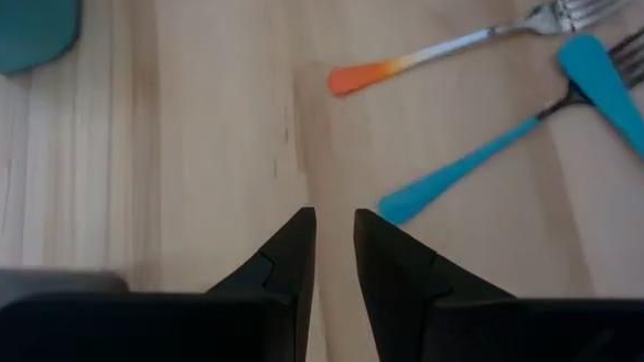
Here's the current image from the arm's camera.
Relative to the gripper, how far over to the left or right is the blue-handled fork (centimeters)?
right 15.7 cm
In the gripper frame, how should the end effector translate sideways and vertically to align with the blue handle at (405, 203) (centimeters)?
right 4.5 cm / down 3.3 cm
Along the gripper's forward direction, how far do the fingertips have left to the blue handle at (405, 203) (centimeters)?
approx. 8.7 cm
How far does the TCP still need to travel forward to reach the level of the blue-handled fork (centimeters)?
approx. 9.4 cm
